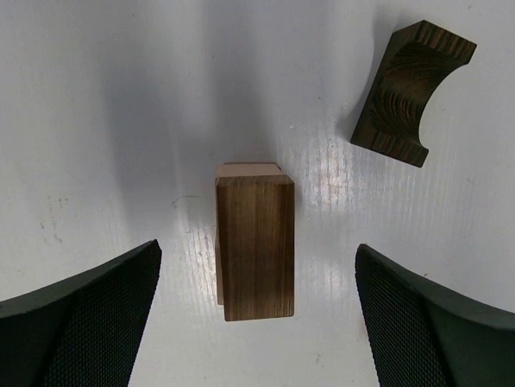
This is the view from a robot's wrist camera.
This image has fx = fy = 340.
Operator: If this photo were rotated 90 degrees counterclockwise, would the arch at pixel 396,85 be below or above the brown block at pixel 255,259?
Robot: above
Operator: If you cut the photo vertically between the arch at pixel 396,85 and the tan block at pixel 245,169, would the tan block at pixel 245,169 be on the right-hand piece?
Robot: no
